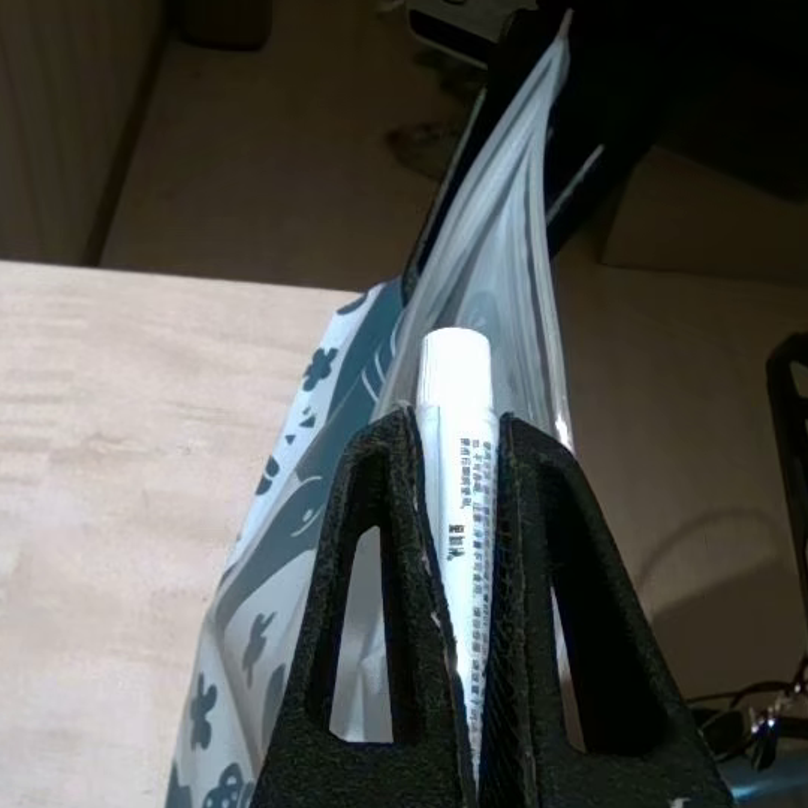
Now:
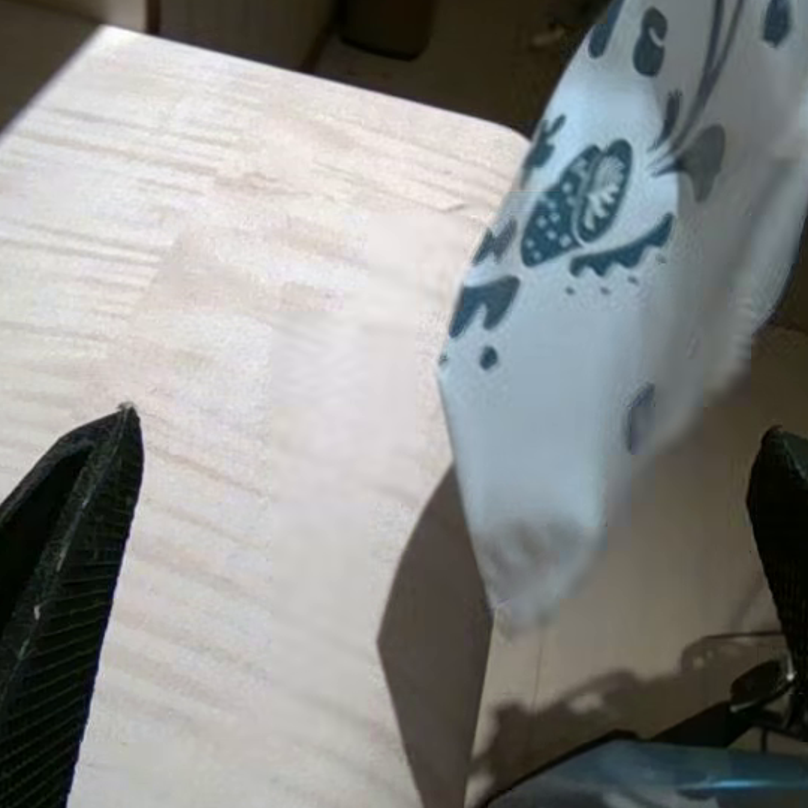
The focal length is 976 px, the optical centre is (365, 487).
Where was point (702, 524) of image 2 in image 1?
[631, 498]
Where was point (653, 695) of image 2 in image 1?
hidden
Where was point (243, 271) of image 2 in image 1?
[101, 587]
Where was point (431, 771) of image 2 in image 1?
out of view
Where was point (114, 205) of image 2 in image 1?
out of view
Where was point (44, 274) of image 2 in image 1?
out of view
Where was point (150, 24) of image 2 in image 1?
out of view
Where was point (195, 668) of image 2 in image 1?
out of view
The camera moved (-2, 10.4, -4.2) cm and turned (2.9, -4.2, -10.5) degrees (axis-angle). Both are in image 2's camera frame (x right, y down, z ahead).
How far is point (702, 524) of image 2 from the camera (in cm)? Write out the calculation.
Match in image 1: (631, 498)
Lens distortion: small
Without the rotation = (631, 498) rotated by (-2.9, 4.2, 10.5) degrees = (699, 604)
Parallax in y = 604 - 524 = 80 px
Pixels from centre = 604 - 487 = 117 px
Depth = (focal length · move down - pixels from centre · move ahead) / parallax = (976 · 10.4 - 117 · (-4.2)) / 80 = (10150.4 - (-491.4)) / 80 = 10641.8 / 80 = 133.0 cm
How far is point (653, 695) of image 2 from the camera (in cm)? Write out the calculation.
Match in image 1: hidden, so can't triangulate
Estimated depth ≈ 115.2 cm
